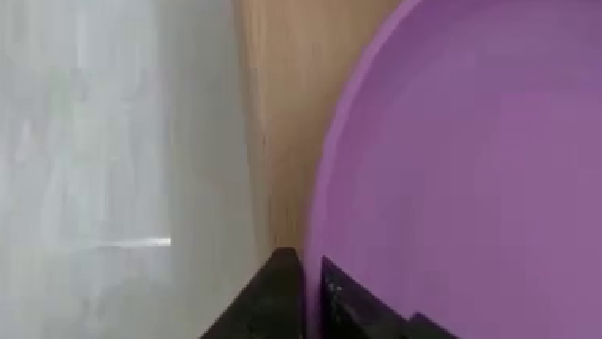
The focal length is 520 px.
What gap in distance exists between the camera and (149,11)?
0.295 meters

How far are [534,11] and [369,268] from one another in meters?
0.091

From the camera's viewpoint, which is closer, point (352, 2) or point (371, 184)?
point (371, 184)

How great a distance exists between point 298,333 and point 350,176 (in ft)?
0.185

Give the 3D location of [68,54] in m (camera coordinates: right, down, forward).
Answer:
(-0.128, -0.064, 0.273)

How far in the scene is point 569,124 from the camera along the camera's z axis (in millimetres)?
158

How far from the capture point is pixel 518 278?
0.143 metres

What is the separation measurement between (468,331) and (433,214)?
1.23 inches

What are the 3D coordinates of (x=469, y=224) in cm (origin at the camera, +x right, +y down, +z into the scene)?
(4.4, 1.4, 14.0)

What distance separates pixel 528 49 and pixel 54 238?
22.0cm

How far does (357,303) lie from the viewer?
0.261 ft

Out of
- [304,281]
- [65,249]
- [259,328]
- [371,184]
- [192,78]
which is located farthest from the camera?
[192,78]

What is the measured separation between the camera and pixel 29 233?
0.242 metres

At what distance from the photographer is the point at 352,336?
7.5 centimetres

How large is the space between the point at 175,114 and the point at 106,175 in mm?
51

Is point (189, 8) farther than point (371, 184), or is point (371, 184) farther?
point (189, 8)

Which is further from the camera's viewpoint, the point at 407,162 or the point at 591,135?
the point at 591,135

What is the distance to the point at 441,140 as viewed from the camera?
0.459 feet

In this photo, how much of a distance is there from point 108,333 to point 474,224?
18.4 centimetres

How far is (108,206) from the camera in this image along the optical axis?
0.845 ft

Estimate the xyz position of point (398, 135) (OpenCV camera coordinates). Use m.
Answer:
(0.024, -0.009, 0.133)

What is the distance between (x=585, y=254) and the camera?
152 mm

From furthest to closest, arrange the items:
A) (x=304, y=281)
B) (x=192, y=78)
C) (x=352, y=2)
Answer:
1. (x=192, y=78)
2. (x=352, y=2)
3. (x=304, y=281)
